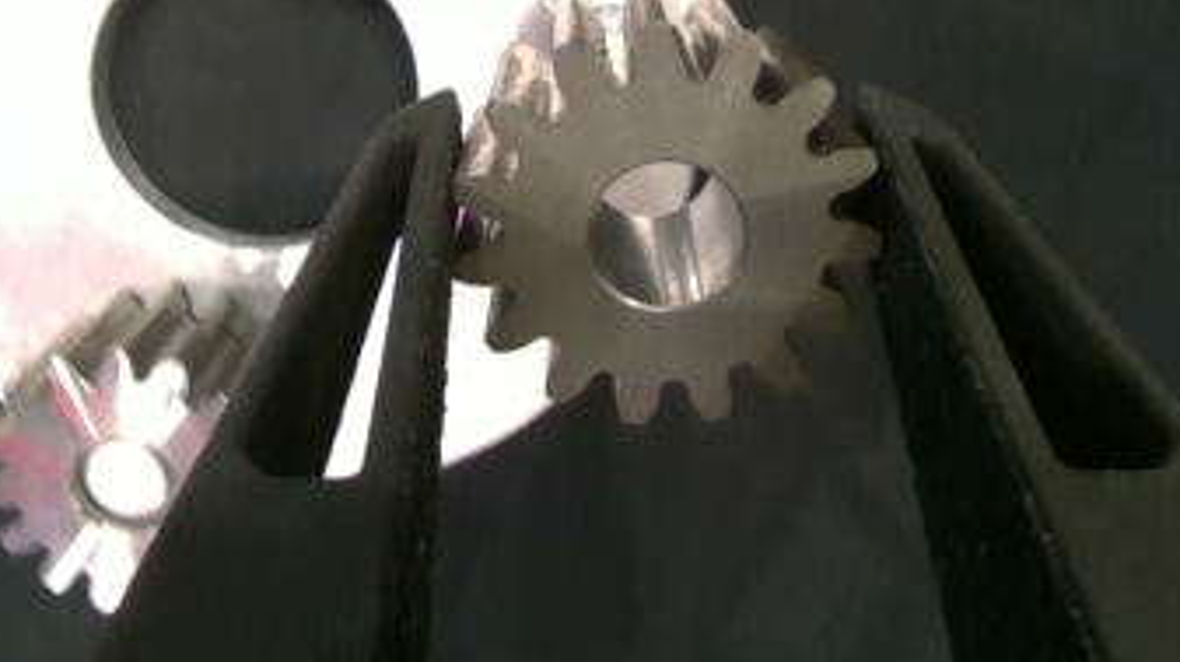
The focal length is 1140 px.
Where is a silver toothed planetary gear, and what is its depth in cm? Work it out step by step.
Position in the image: (667, 155)
Edge pixels: (595, 381), (741, 24)
Size in pixels = √((741 − 595)² + (381 − 24)²) = 386 px
Actual size ≈ 3.7 cm
Depth = focal length × actual size / size in pixels = 1140 × 3.7 / 386 = 10.9 cm
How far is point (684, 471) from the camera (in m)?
0.199
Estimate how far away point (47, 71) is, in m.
0.174
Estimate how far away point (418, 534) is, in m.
0.080
